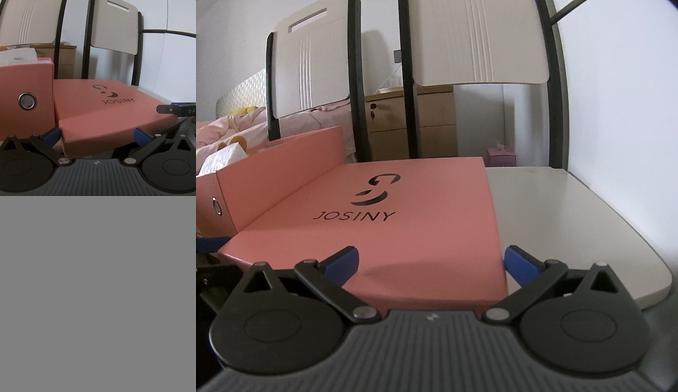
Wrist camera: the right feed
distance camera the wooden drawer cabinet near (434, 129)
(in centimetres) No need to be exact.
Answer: 95 cm
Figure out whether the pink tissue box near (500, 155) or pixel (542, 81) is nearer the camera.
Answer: Pixel (542, 81)
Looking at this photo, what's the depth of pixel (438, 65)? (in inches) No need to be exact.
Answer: 16 in
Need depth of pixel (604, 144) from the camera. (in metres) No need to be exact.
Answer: 0.27 m
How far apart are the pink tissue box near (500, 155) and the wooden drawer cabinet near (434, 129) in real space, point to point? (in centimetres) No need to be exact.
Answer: 36 cm
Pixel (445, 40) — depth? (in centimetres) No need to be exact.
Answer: 40 cm
